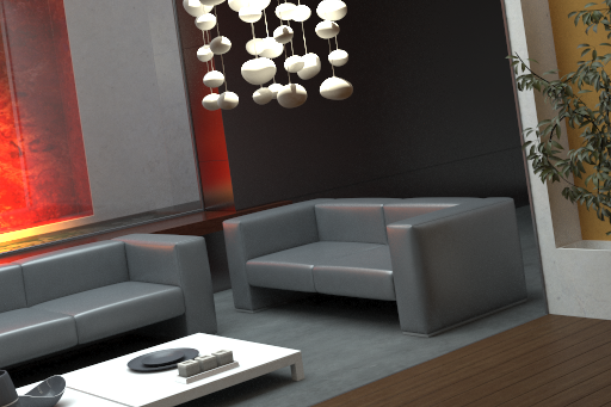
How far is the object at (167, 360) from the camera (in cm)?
577.0
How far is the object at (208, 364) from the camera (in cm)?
541.2
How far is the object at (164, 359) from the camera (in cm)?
577.0
